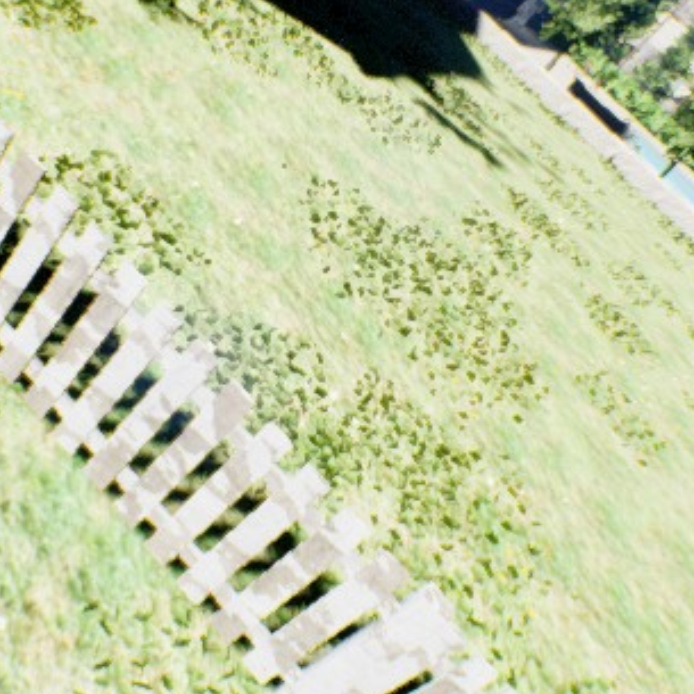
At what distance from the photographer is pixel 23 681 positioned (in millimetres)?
3506

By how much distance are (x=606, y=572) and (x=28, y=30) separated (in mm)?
7970

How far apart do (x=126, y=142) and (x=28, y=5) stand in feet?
6.68

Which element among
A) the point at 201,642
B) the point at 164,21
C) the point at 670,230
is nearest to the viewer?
the point at 201,642

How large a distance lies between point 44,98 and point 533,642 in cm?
628

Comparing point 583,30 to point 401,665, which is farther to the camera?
point 583,30

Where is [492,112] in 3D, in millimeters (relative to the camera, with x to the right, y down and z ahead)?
(4064, -6635, 19892)

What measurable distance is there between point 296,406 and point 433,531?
1496mm

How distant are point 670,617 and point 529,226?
8.33m

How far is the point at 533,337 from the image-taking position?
10.6m

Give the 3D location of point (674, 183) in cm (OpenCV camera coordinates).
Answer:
(2280, -1168, 5074)

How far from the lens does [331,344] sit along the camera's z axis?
22.9ft

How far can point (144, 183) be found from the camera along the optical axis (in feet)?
21.7

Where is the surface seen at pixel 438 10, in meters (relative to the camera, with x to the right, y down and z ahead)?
(3.49, -12.99, 26.65)

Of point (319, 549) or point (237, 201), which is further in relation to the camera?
point (237, 201)

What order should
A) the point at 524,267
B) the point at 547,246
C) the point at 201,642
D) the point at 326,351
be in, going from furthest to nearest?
the point at 547,246
the point at 524,267
the point at 326,351
the point at 201,642

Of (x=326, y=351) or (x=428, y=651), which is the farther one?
(x=326, y=351)

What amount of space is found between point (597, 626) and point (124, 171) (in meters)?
5.90

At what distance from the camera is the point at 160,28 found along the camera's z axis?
29.8 ft

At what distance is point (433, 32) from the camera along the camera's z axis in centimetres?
2285

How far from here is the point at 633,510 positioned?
9054 millimetres

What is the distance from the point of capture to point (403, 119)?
13765 mm

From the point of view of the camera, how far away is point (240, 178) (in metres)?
7.89
